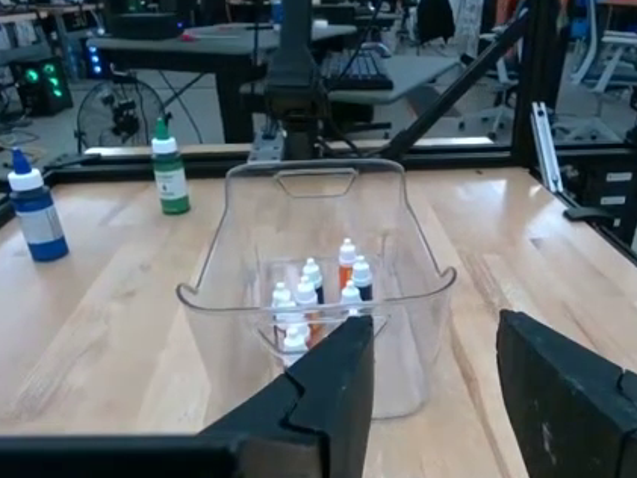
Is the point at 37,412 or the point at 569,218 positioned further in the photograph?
the point at 569,218

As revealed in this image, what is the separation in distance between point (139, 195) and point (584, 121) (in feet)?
10.406

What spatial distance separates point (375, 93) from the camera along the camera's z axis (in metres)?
0.967

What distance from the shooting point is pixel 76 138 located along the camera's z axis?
3.539 meters

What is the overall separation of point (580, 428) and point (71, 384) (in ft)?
1.301

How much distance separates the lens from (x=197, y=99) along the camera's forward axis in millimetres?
3608

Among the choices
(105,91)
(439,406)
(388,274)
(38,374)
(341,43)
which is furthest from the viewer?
(105,91)

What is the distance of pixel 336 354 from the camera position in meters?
0.082

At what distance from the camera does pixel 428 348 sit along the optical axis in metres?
0.303

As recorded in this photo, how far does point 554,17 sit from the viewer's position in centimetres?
65.3

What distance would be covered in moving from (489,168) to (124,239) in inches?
20.80

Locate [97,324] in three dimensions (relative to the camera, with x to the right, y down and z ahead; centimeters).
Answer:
(-18.9, 7.4, 45.3)

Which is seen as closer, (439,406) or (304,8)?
(439,406)

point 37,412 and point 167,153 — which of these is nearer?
point 37,412

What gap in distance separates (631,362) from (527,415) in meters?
0.343

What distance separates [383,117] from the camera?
39.03 inches

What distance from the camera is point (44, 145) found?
361.0cm

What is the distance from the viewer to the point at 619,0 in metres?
3.282

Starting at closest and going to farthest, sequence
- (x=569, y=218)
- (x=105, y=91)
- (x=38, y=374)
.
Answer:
(x=38, y=374) → (x=569, y=218) → (x=105, y=91)

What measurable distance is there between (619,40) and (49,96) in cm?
423.2

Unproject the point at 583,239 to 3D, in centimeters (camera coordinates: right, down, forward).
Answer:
(30.5, 0.1, 52.8)

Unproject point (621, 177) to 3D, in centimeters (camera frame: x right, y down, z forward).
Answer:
(50.1, -10.2, 74.9)

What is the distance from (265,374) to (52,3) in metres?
5.019
